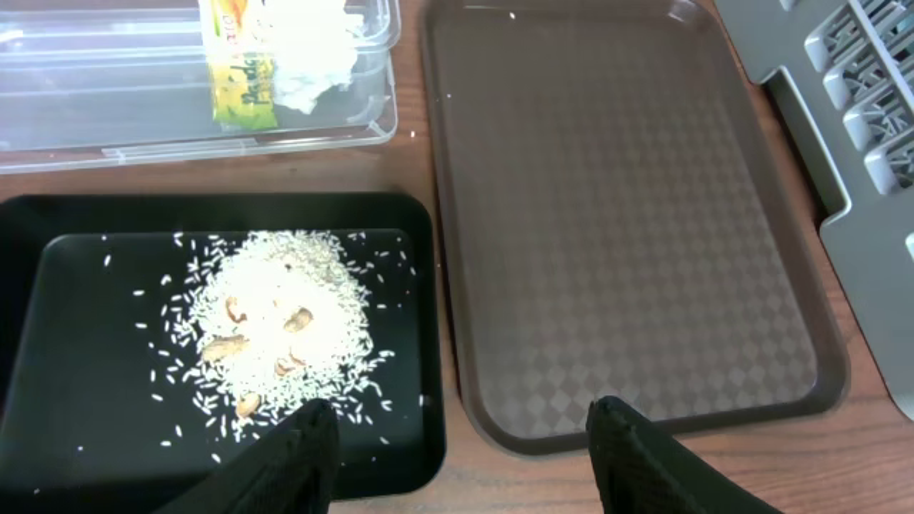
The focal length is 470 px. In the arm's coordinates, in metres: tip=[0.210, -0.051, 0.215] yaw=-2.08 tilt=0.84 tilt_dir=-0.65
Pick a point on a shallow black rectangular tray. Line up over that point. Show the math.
Shallow black rectangular tray: at (87, 463)
Where the gripper would land: (404, 433)
Error right in the image: about -0.184 m
Error up in the image: about -0.019 m
Image right, in the arm's axes = (cos(yaw), sin(yaw)) = (cos(-2.08), sin(-2.08)) = (-0.487, -0.873)
Image up, in the arm's axes = (-sin(yaw), cos(yaw)) = (0.873, -0.487)
Move = error right * image right + error up * image up = -0.184 * (-0.487, -0.873) + (-0.019) * (0.873, -0.487) = (0.073, 0.170) m
New position = tip + move = (0.210, -0.051) + (0.073, 0.170) = (0.283, 0.119) m
Distance to move = sqrt(0.073^2 + 0.170^2) = 0.185 m
Lined up before the move (within 0.02 m)? 0.185 >= 0.02, so no
